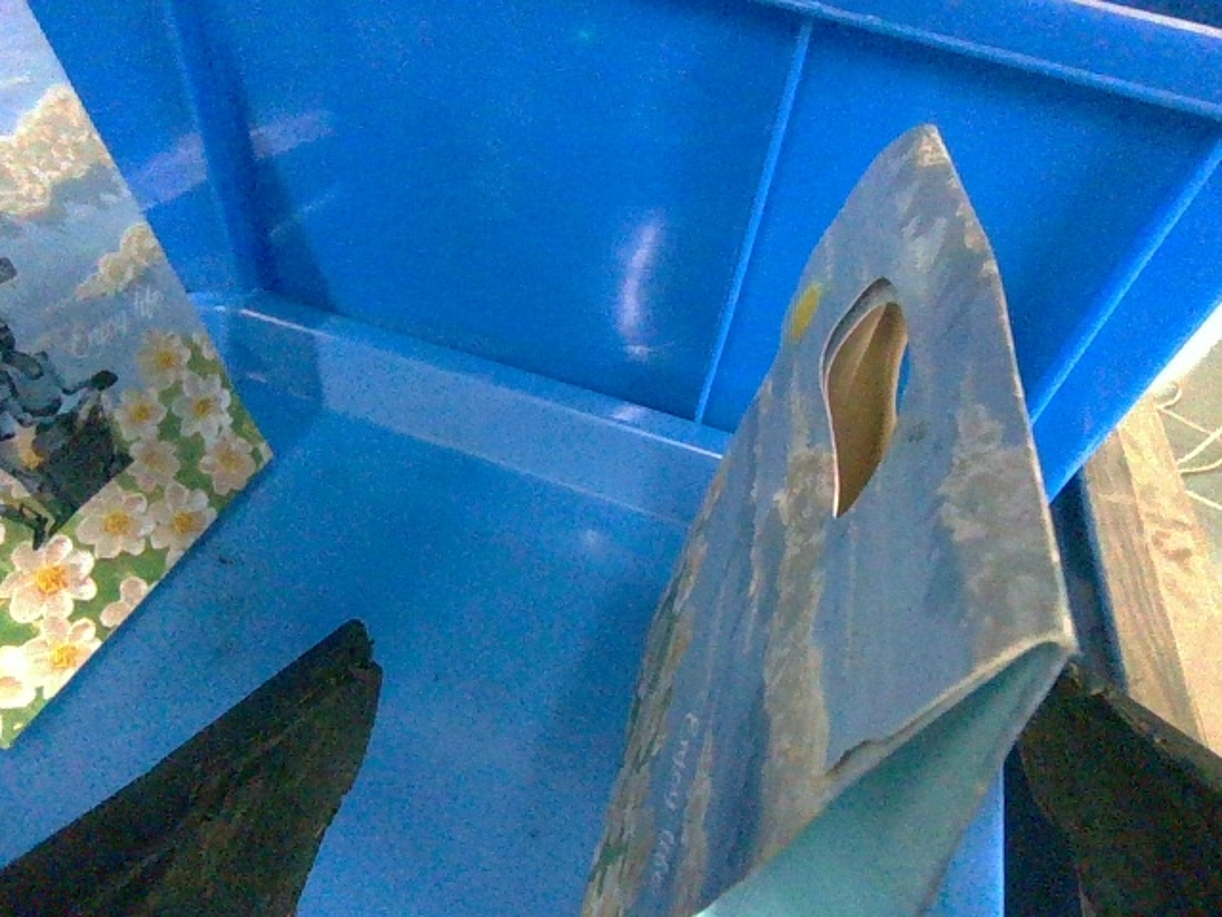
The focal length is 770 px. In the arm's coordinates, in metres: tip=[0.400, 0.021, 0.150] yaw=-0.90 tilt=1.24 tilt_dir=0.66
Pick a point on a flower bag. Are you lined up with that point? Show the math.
Flower bag: at (860, 575)
Going straight down, the gripper lands at: (670, 762)
Gap right in the picture ~ 0.017 m
Gap up in the picture ~ -0.001 m
Picture right, in the arm's axes = (cos(yaw), sin(yaw)) = (cos(-0.90), sin(-0.90)) = (0.622, -0.783)
Picture up, in the arm's axes = (-sin(yaw), cos(yaw)) = (0.783, 0.622)
Move = gap right * picture right + gap up * picture up = 0.017 * (0.622, -0.783) + (-0.001) * (0.783, 0.622) = (0.010, -0.014) m
Target = tip + move = (0.400, 0.021) + (0.010, -0.014) = (0.410, 0.007) m
Distance to move = sqrt(0.010**2 + (-0.014)**2) = 0.017 m
Lined up (within 0.02 m)? 0.017 < 0.02, so yes
